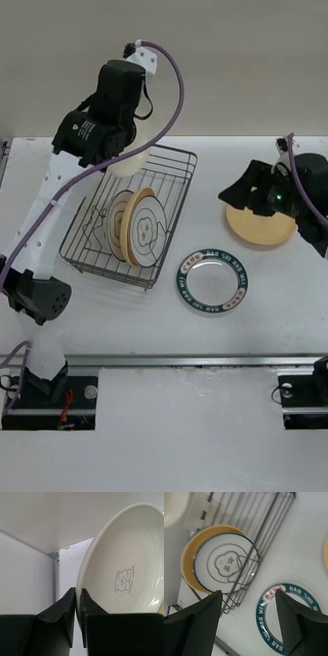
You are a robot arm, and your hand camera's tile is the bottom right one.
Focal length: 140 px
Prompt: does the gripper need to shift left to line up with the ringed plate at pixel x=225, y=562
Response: yes

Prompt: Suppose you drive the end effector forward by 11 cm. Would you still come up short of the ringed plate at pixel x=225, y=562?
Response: yes

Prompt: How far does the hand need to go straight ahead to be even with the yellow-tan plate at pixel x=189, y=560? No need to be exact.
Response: 15 cm

